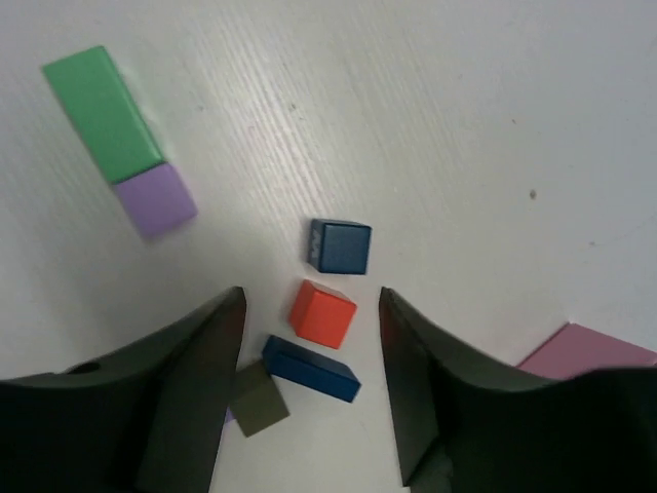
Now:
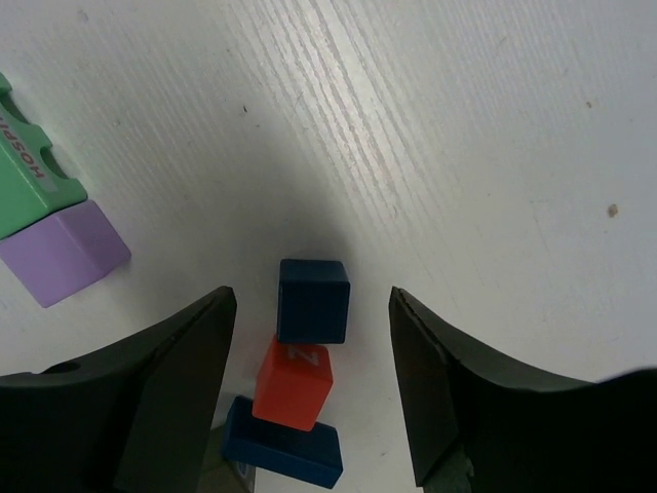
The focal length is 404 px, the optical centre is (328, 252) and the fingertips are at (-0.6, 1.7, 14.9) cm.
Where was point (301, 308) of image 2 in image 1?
[337, 245]
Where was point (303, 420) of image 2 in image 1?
[333, 339]
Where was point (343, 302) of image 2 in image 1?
[366, 241]
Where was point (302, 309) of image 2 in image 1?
[337, 245]
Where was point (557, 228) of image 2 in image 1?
[499, 205]
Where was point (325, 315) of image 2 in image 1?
[353, 251]
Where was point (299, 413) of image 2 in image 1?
[330, 334]
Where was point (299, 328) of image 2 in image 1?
[334, 260]
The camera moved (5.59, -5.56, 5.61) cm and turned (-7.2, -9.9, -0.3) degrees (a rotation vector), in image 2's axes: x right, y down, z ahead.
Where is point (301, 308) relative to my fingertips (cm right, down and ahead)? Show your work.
Same point in image 1: (337, 245)
Lens distortion: small
With the camera's turn undone = (337, 245) rotated by (7.2, 9.9, 0.3) degrees = (409, 193)
Shift in y = 193 - 308 = -115 px
Pixels from centre = 193 - 252 = -59 px
Depth = (focal length * move down - pixels from centre * move ahead) / shift = (404 * (-5.56) - (-59) * 5.61) / (-115) = (-2246.24 - (-330.99)) / (-115) = -1915.25 / (-115) = 16.7 cm
Right of the camera = (x - centre x) * depth / focal length = (301 - 328) * 16.7 / 404 = -1.1 cm
Down from the camera = (y - centre y) * depth / focal length = (308 - 252) * 16.7 / 404 = 2.3 cm
Offset = (right, down, depth) - fingertips = (-1.1, 2.3, 16.7) - (-0.6, 1.7, 14.9) = (-0.5, 0.6, 1.8) cm
Between the fingers? maybe
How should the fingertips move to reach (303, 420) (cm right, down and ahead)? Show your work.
Same point in image 1: (333, 339)
Lens distortion: small
With the camera's turn undone = (333, 339) rotated by (7.2, 9.9, 0.3) degrees = (403, 288)
Shift in y = 288 - 420 = -132 px
Pixels from centre = 288 - 252 = 36 px
Depth = (focal length * move down - pixels from centre * move ahead) / shift = (404 * (-5.56) - 36 * 5.61) / (-132) = (-2246.24 - 201.96) / (-132) = -2448.2 / (-132) = 18.5 cm
Right of the camera = (x - centre x) * depth / focal length = (303 - 328) * 18.5 / 404 = -1.1 cm
Down from the camera = (y - centre y) * depth / focal length = (420 - 252) * 18.5 / 404 = 7.7 cm
Offset = (right, down, depth) - fingertips = (-1.1, 7.7, 18.5) - (-0.6, 1.7, 14.9) = (-0.5, 6.0, 3.6) cm
Between the fingers? no
